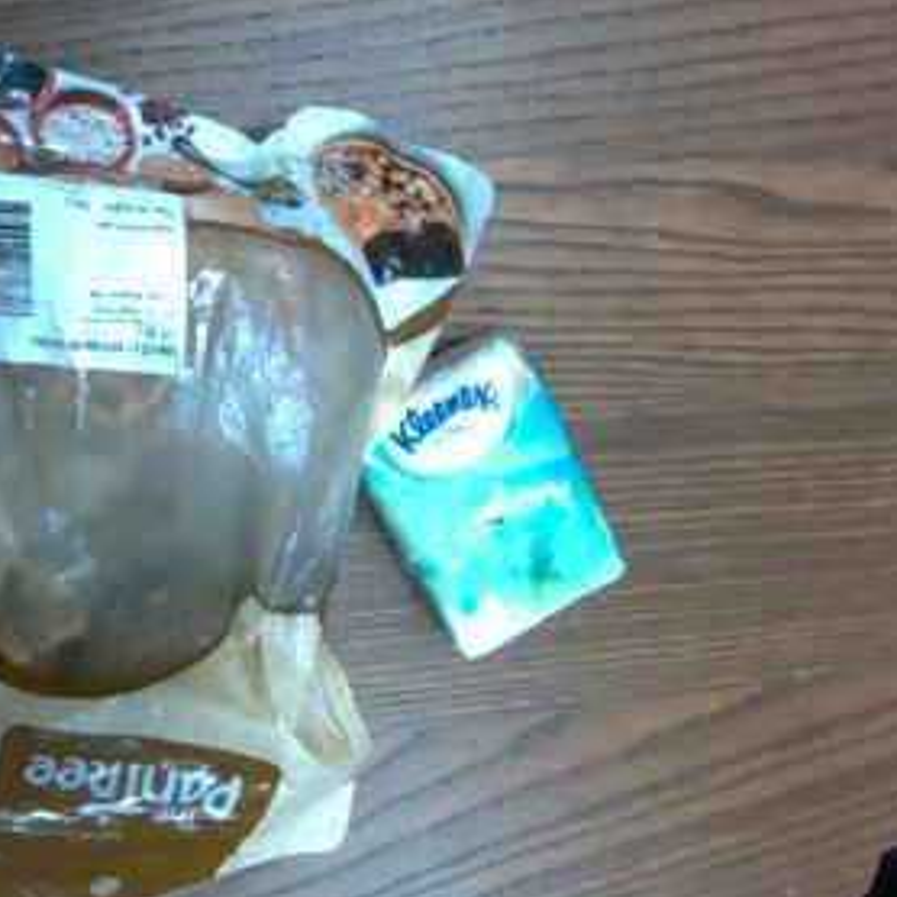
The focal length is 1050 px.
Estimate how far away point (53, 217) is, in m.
0.212
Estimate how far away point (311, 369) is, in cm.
24.2
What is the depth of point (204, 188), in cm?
22.6
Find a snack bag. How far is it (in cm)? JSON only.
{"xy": [150, 288], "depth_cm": 22.1}
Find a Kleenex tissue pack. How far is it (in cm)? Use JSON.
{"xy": [472, 475], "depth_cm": 27.3}
